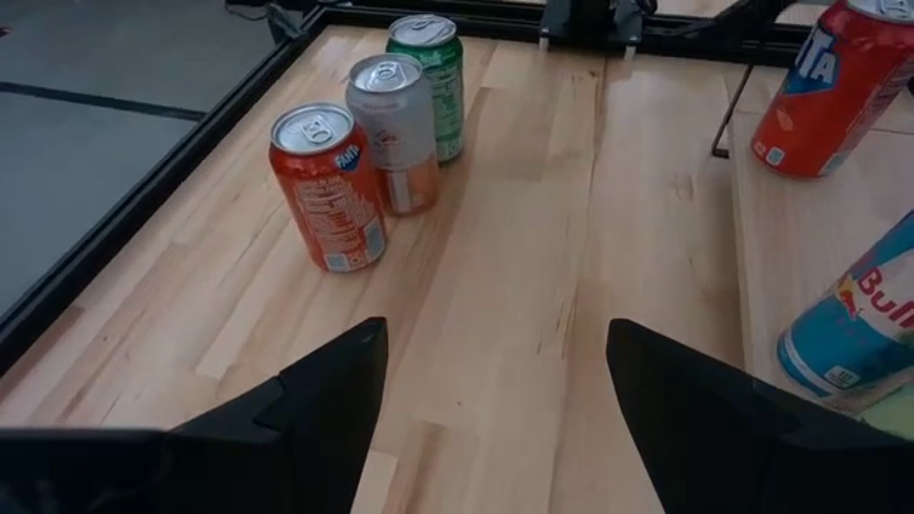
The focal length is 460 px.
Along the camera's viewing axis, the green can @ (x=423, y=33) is 37 cm out.
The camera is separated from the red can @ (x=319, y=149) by 29 cm.
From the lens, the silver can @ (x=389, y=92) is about 32 cm away.
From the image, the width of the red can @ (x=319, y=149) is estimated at 6 cm.
